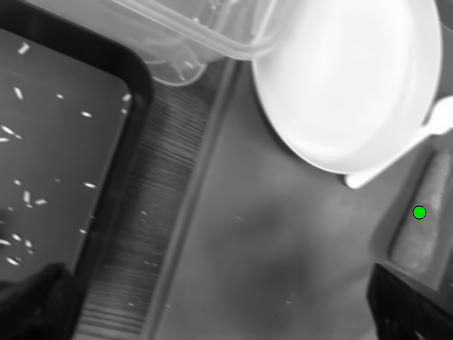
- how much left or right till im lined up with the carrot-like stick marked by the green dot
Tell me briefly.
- Looks like 19.2 cm to the right.
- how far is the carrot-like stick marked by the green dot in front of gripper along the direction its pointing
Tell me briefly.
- Something like 17.7 cm.
